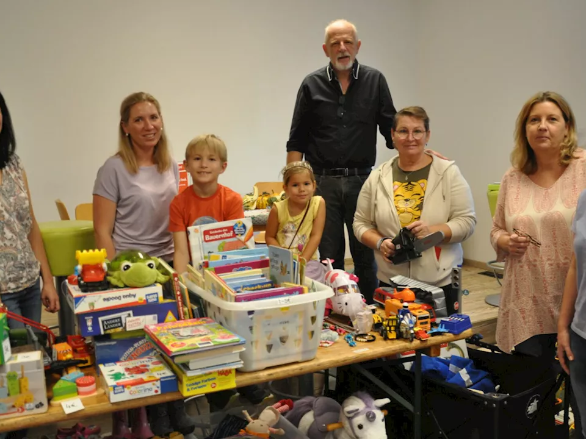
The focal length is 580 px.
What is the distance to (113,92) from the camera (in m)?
5.06

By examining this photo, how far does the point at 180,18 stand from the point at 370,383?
13.2 feet

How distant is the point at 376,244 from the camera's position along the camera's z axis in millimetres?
2535

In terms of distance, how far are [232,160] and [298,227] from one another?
307 cm

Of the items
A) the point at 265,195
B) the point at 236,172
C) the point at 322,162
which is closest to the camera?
the point at 322,162

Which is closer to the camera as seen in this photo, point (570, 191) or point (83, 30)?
point (570, 191)

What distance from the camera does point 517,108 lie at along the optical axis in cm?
546

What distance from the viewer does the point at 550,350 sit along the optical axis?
2.31 metres

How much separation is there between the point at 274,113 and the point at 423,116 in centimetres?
349

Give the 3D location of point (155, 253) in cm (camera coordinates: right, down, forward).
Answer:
(-59, 15, 248)

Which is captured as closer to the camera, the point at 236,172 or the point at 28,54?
the point at 28,54

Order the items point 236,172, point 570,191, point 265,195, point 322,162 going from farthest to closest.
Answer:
1. point 236,172
2. point 265,195
3. point 322,162
4. point 570,191

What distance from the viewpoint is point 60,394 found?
159cm

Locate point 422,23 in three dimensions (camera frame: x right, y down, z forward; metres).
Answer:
(1.42, -2.17, 6.48)

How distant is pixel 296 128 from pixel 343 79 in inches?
15.0

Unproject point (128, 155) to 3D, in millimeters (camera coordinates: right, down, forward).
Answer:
(-691, -270, 2433)

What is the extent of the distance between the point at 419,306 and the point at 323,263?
53 centimetres

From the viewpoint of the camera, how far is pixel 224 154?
246 cm

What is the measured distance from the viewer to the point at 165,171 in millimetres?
2528

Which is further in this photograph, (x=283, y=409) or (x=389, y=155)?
(x=389, y=155)

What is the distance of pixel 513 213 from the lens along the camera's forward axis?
2237 mm

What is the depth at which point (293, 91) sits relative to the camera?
5.92 metres

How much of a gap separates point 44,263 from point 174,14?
3.50m
